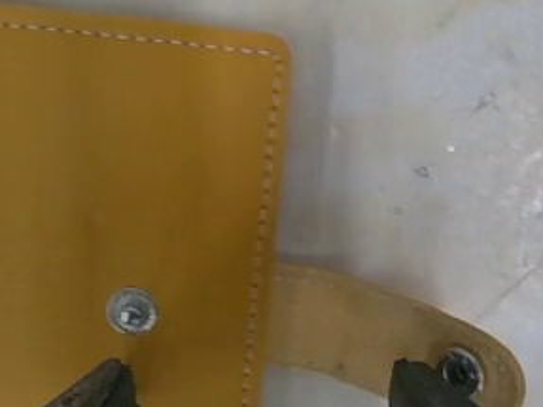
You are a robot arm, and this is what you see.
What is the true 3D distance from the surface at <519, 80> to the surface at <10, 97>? about 9.5cm
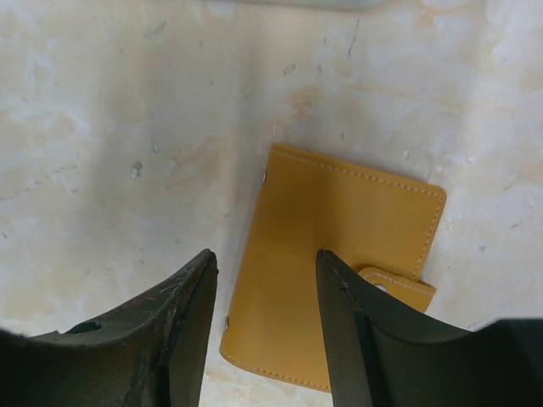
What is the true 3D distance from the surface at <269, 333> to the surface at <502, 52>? about 15.9cm
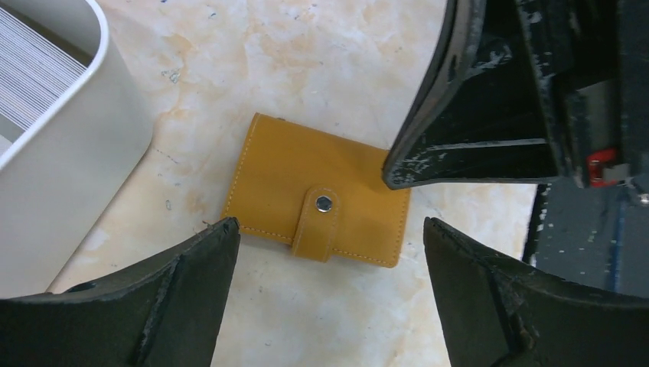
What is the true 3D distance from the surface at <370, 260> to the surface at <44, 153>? about 15.6cm
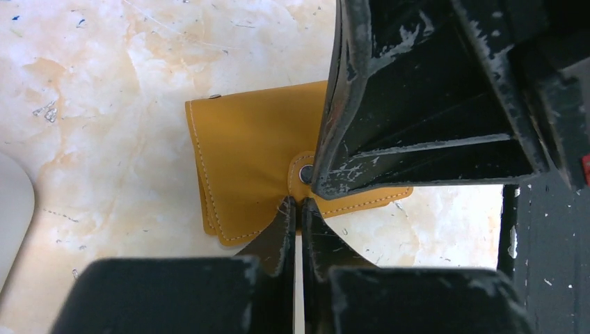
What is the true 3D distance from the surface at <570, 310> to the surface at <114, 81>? about 29.3cm
